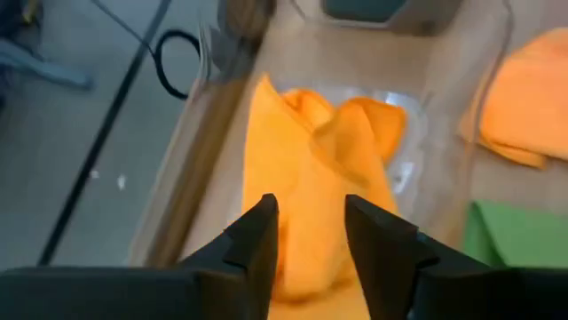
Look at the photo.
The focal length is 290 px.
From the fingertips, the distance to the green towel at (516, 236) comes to 13 cm.
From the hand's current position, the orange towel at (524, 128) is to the right.
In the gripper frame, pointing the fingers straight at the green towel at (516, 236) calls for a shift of 12 cm right and 4 cm down.
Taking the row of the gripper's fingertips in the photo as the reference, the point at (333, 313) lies below it.
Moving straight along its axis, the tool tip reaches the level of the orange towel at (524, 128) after 9 cm.
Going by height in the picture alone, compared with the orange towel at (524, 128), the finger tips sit lower.
